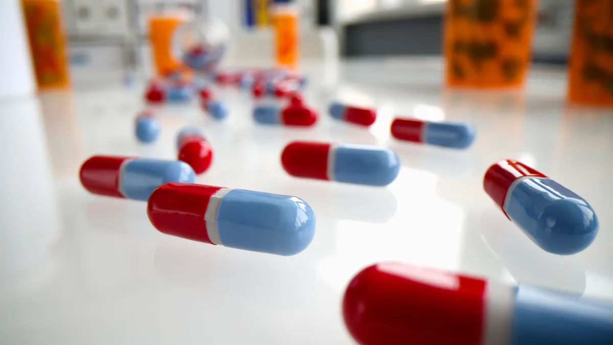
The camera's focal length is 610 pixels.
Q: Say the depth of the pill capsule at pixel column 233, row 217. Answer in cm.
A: 7.1 cm
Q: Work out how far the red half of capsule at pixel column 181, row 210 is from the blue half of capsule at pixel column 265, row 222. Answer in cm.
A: 1.2 cm
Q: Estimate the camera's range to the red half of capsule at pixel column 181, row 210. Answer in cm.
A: 7.5 cm
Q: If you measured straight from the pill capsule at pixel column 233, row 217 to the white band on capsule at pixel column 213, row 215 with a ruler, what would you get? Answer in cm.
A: 0.3 cm
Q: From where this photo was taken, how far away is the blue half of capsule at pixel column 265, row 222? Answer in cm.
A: 6.9 cm
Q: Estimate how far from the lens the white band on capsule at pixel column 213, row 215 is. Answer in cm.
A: 7.2 cm
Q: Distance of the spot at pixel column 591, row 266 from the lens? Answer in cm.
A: 7.1 cm
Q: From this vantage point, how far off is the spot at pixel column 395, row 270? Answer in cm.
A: 5.6 cm
